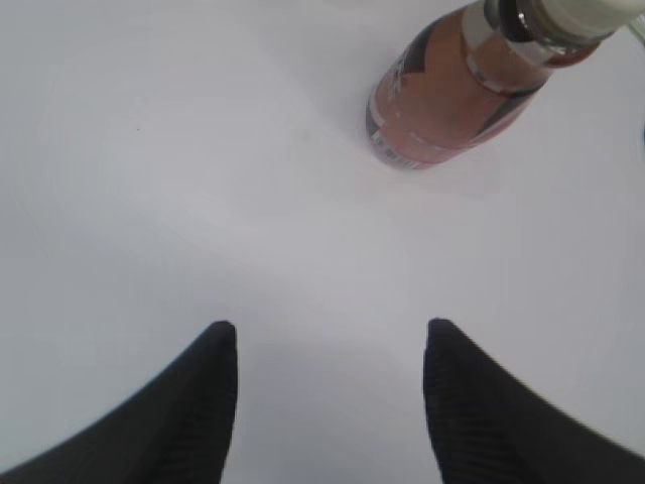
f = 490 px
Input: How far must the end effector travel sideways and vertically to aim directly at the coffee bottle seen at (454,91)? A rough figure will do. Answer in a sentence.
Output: Aligning the claw with the coffee bottle seen at (454,91) in the tool frame takes 47 mm to the right and 53 mm up.
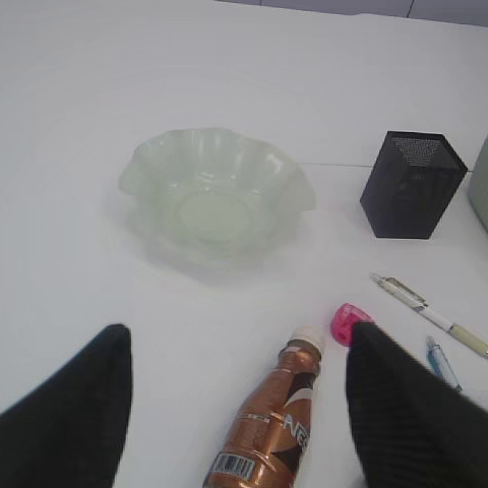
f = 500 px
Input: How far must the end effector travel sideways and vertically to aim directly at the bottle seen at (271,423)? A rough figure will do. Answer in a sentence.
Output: Aligning the claw with the bottle seen at (271,423) in the tool frame takes 26 mm to the right and 187 mm down.
